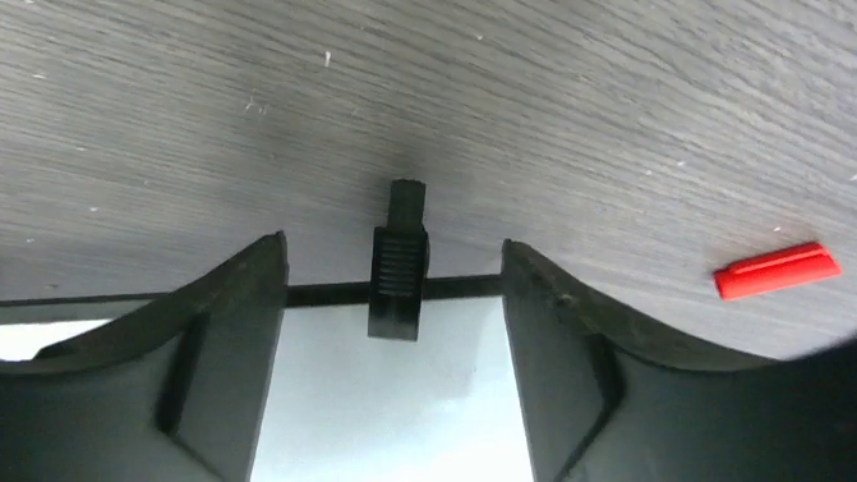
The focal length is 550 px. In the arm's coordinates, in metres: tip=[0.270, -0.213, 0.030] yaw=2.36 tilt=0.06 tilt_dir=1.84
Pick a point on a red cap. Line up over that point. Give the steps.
Red cap: pixel (777, 271)
Spot straight below the gripper: (392, 244)
Offset right in the image ~ 0.146 m
Offset up in the image ~ -0.056 m
Image right, in the arm's axes = (cos(yaw), sin(yaw)) = (cos(2.36), sin(2.36)) = (-0.710, 0.704)
Image up, in the arm's axes = (-sin(yaw), cos(yaw)) = (-0.704, -0.710)
Move = offset right * image right + offset up * image up = 0.146 * (-0.710, 0.704) + (-0.056) * (-0.704, -0.710) = (-0.064, 0.143) m
Target = tip + move = (0.270, -0.213) + (-0.064, 0.143) = (0.206, -0.070) m
Distance to move = sqrt((-0.064)**2 + 0.143**2) = 0.157 m
Lined up before moving (within 0.02 m)? 0.157 >= 0.02, so no
